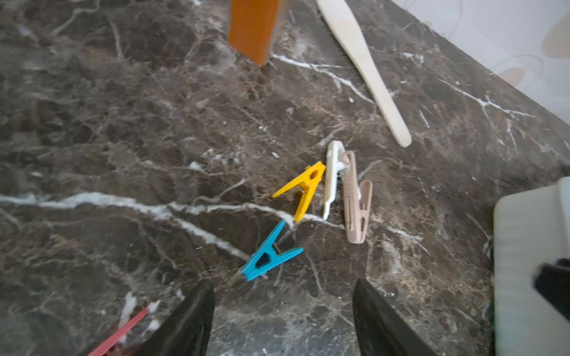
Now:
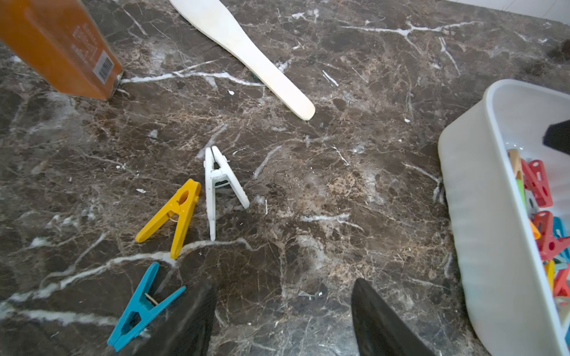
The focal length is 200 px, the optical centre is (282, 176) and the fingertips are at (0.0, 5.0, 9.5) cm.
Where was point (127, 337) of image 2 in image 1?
[259, 272]
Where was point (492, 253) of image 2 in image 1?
[536, 309]
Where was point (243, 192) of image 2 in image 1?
[358, 189]
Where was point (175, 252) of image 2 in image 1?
[299, 217]
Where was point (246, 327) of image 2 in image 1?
[337, 299]
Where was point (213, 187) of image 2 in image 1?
[336, 176]
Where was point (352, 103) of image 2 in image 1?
[437, 147]
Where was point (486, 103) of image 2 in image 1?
[561, 189]
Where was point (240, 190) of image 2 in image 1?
[356, 187]
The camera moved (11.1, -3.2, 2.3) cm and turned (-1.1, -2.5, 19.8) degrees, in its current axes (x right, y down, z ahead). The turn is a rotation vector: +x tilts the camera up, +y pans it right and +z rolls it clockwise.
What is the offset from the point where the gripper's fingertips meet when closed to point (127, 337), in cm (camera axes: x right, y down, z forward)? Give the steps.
Match in image 1: (259, 272)
Lens distortion: small
Without the rotation = (259, 272) rotated by (1.1, 2.5, -19.8) degrees = (301, 268)
Disparity in x = 301 - 127 = 174 px
Pixels from centre = 301 - 282 = 19 px
Depth = (focal length * move right - pixels from centre * move ahead) / disparity = (200 * 11.1 - 19 * 2.3) / 174 = (2220 - 43.7) / 174 = 2176.3 / 174 = 12.5 cm
Right of the camera ~ -9.7 cm
Down from the camera ~ 9.5 cm
Offset = (right, down, depth) - fingertips = (-9.7, 9.5, 12.5) - (0.0, 5.0, 9.5) = (-9.7, 4.5, 3.0) cm
Between the fingers? no
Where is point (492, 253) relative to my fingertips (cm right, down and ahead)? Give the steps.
Match in image 1: (536, 309)
Lens distortion: small
Without the rotation = (536, 309) rotated by (1.1, 2.5, -19.8) degrees = (590, 212)
Disparity in x = 590 - 492 = 98 px
Pixels from centre = 590 - 282 = 308 px
Depth = (focal length * move right - pixels from centre * move ahead) / disparity = (200 * 11.1 - 308 * 2.3) / 98 = (2220 - 708.4) / 98 = 1511.6 / 98 = 15.4 cm
Right of the camera ~ 16.3 cm
Down from the camera ~ 5.5 cm
Offset = (right, down, depth) - fingertips = (16.3, 5.5, 15.4) - (0.0, 5.0, 9.5) = (16.3, 0.5, 5.9) cm
Between the fingers? no
